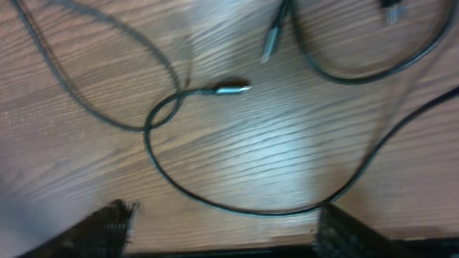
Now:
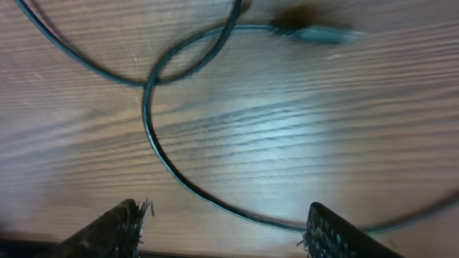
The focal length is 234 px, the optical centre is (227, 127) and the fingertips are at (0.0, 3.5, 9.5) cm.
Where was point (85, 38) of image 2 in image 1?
[109, 109]
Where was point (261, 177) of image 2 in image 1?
[230, 178]
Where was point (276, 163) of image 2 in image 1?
[235, 167]
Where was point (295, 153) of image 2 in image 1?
[245, 159]
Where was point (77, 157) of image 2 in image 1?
[110, 181]
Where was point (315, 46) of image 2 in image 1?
[230, 95]
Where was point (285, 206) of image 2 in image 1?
[253, 198]
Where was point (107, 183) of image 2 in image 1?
[131, 197]
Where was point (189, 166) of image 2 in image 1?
[181, 177]
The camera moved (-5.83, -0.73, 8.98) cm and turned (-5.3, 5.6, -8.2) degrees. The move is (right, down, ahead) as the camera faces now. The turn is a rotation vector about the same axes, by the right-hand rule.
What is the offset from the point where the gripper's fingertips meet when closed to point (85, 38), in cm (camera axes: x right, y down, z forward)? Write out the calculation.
Match in image 1: (109, 109)
Lens distortion: small
Corrected for the turn = (109, 109) rotated by (5.3, -5.6, 8.2) degrees = (82, 66)
Parallax in y = 66 - 38 = 28 px
Pixels from centre = 66 - 127 = -61 px
Depth = (focal length × move down - pixels from centre × move ahead) / parallax = (234 × (-0.73) - (-61) × 8.98) / 28 = (-170.82 - (-547.78)) / 28 = 376.96 / 28 = 13.5 cm
Right of the camera = (x - centre x) × depth / focal length = (85 - 227) × 13.5 / 234 = -8.2 cm
Down from the camera = (y - centre y) × depth / focal length = (38 - 127) × 13.5 / 234 = -5.1 cm
From the fingertips = (right, down, depth) - fingertips = (-8.2, -5.1, 13.5) - (0.0, 3.5, 9.5) = (-8.2, -8.6, 4.0) cm
Would closing now pinch that exact spot? no
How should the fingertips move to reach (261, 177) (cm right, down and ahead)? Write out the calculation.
Match in image 1: (230, 178)
Lens distortion: small
Corrected for the turn = (230, 178) rotated by (5.3, -5.6, 8.2) degrees = (202, 154)
Parallax in x = 202 - 261 = -59 px
Pixels from centre = 202 - 227 = -25 px
Depth = (focal length × move right - pixels from centre × move ahead) / parallax = (234 × (-5.83) - (-25) × 8.98) / (-59) = (-1364.22 - (-224.5)) / (-59) = -1139.72 / (-59) = 19.3 cm
Right of the camera = (x - centre x) × depth / focal length = (261 - 227) × 19.3 / 234 = 2.8 cm
Down from the camera = (y - centre y) × depth / focal length = (177 - 127) × 19.3 / 234 = 4.1 cm
From the fingertips = (right, down, depth) - fingertips = (2.8, 4.1, 19.3) - (0.0, 3.5, 9.5) = (2.8, 0.6, 9.8) cm
Would closing now pinch that exact spot? no
